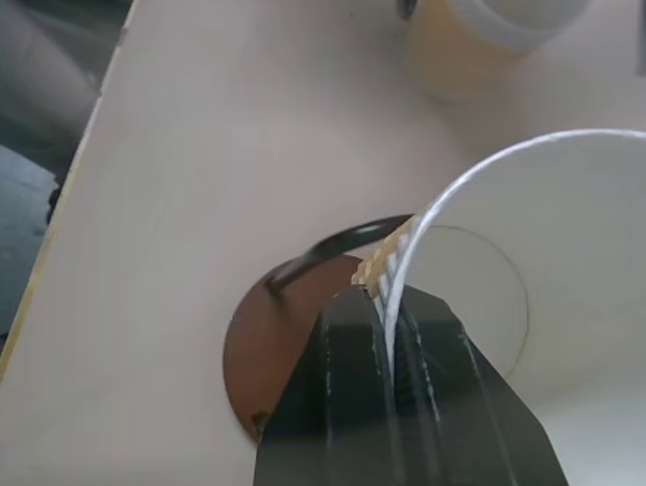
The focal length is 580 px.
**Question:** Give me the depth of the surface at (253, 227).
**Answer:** around 0.294 meters

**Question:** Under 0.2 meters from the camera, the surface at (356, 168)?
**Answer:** no

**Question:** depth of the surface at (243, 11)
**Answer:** around 0.318 meters

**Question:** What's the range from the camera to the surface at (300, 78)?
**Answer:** around 0.317 meters

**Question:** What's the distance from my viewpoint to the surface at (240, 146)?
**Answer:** around 0.302 meters

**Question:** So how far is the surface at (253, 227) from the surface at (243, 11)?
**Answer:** around 0.122 meters

